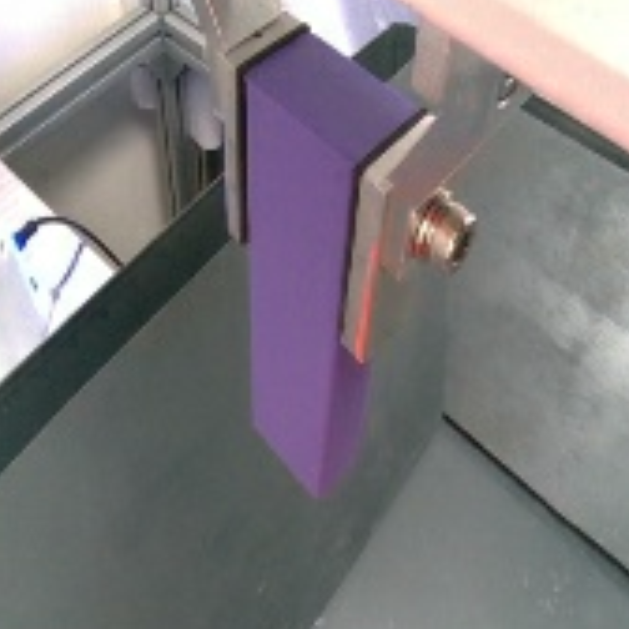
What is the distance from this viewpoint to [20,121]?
71.7cm

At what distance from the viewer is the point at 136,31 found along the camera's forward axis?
826 mm

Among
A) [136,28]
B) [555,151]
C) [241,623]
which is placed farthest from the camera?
[136,28]

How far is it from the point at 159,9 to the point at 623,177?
0.64 meters

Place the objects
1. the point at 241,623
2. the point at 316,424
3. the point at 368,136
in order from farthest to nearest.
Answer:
the point at 241,623 > the point at 316,424 > the point at 368,136

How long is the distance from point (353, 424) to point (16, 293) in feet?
1.27

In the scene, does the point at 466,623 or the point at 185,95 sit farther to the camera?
the point at 185,95

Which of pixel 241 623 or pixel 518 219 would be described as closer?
pixel 241 623

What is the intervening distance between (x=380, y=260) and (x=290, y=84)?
0.04 meters

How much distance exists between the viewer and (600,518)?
470 mm

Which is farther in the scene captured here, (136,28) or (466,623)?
(136,28)

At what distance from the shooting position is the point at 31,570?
11.81 inches

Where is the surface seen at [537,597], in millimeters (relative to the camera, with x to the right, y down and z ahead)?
(173, 165, 453)

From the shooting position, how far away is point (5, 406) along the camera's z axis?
0.34m

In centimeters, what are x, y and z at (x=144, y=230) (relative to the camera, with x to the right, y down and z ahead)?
(-31.5, -11.6, 107.8)

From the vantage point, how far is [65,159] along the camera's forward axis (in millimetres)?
898

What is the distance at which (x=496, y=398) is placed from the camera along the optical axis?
505 millimetres

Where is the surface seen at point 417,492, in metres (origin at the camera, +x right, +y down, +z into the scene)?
(0.086, 0.112, 0.491)

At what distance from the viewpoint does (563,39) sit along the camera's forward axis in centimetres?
7.3

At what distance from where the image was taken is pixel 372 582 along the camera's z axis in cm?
44.8

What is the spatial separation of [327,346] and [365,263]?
0.03 m

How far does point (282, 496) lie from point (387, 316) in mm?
288

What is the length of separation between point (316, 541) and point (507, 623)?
15.5 centimetres
